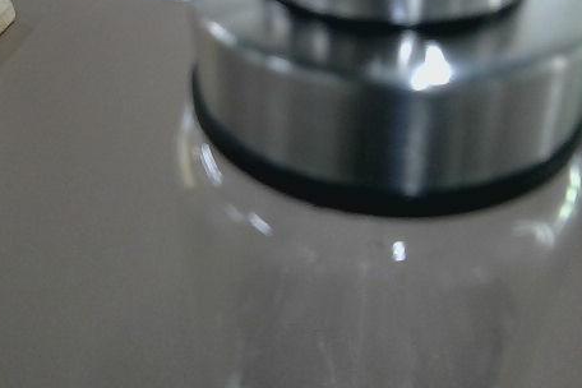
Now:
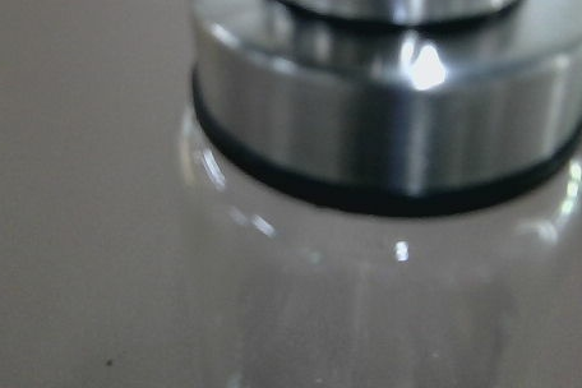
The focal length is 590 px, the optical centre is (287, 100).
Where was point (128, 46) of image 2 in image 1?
[171, 89]
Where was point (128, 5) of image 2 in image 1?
[169, 46]
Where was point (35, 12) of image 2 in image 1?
[81, 53]
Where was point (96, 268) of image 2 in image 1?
[149, 316]
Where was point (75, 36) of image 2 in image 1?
[121, 78]
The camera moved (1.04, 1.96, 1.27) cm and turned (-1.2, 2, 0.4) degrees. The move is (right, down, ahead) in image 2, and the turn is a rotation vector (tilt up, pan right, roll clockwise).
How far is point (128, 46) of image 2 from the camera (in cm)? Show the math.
Same point in image 1: (171, 89)
Lens distortion: small
Corrected for the turn = (171, 89) rotated by (1.2, -2, -0.4) degrees = (149, 77)
Disparity in y = 77 - 46 = 31 px
Pixels from centre = 77 - 100 = -23 px
Depth = (focal length * move down - pixels from centre * move ahead) / disparity = (590 * 1.96 - (-23) * 1.27) / 31 = (1156.4 - (-29.21)) / 31 = 1185.61 / 31 = 38.2 cm
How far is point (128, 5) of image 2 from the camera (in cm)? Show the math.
Same point in image 1: (169, 46)
Lens distortion: small
Corrected for the turn = (169, 46) rotated by (1.2, -2, -0.4) degrees = (147, 34)
Disparity in y = 34 - 5 = 29 px
Pixels from centre = 34 - 100 = -66 px
Depth = (focal length * move down - pixels from centre * move ahead) / disparity = (590 * 1.96 - (-66) * 1.27) / 29 = (1156.4 - (-83.82)) / 29 = 1240.22 / 29 = 42.8 cm
